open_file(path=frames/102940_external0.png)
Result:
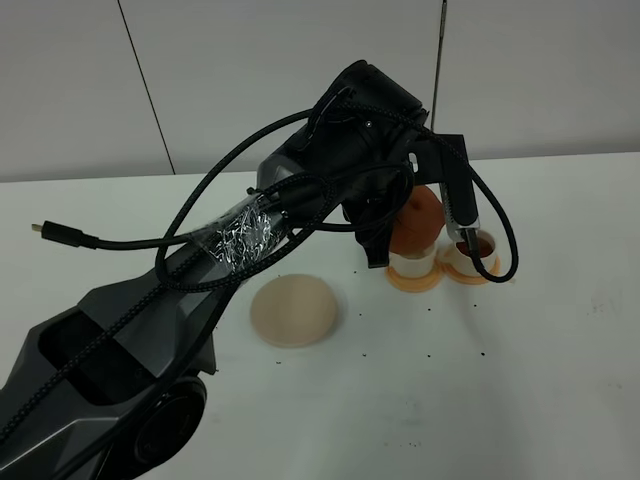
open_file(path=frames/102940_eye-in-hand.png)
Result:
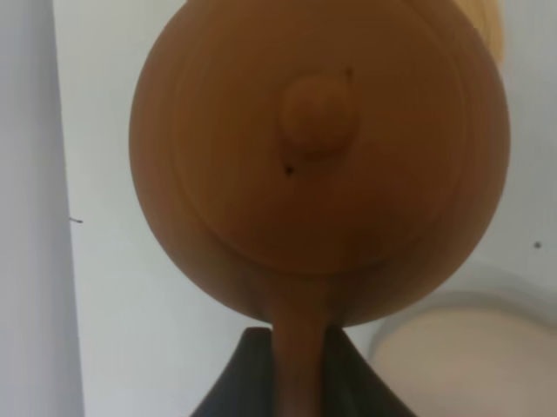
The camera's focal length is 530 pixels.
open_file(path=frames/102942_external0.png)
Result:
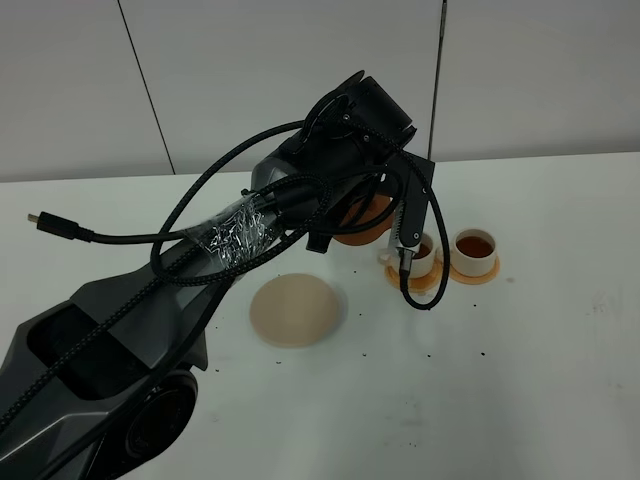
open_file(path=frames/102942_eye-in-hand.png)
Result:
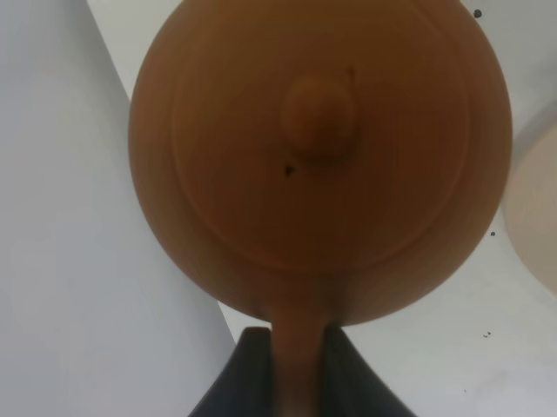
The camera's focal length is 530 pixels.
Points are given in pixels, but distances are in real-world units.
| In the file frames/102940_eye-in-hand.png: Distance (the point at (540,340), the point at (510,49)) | 127 mm. |
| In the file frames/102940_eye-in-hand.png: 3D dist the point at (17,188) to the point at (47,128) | 40 mm. |
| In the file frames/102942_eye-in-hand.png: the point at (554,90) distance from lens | 198 mm. |
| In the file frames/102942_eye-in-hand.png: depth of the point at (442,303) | 253 mm. |
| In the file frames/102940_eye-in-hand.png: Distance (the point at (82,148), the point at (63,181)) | 35 mm. |
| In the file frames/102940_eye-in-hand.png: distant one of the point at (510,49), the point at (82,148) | The point at (82,148). |
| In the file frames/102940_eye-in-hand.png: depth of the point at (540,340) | 237 mm. |
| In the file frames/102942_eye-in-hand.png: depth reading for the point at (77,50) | 280 mm. |
